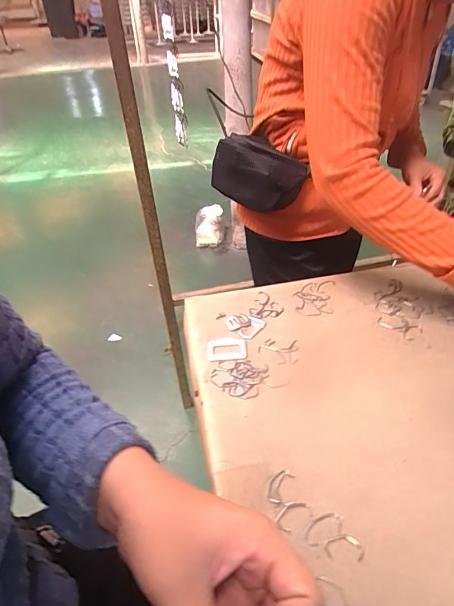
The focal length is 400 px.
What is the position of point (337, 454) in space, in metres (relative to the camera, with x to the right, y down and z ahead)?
(0.119, 0.160, 0.429)

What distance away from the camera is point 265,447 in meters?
0.43

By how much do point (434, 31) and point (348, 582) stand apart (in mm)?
741

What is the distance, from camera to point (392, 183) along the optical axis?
18.42 inches

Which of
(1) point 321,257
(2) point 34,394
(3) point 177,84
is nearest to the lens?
(2) point 34,394

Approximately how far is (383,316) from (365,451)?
21.8cm

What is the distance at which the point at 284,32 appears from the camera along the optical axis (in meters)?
0.51

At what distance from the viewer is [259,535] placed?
0.682ft

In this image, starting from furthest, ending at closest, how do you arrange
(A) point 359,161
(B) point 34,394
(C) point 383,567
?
(A) point 359,161
(C) point 383,567
(B) point 34,394

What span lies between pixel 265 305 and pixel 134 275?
1.47 m

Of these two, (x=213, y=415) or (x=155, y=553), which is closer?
(x=155, y=553)

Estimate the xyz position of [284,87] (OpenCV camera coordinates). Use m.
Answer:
(0.086, -0.320, 0.566)

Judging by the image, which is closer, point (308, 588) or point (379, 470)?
point (308, 588)

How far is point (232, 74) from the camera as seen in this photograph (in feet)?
4.87

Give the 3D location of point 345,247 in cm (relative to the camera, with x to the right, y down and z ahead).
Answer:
(22.2, -10.3, 72.4)

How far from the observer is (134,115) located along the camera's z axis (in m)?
0.75

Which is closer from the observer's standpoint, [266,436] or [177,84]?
[266,436]

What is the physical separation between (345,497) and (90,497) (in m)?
0.26

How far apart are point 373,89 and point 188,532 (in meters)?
0.47

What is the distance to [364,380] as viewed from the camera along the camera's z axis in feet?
1.62

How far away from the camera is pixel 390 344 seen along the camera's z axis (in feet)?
1.77

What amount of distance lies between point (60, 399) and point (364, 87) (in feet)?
1.47

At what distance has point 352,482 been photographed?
0.41 metres
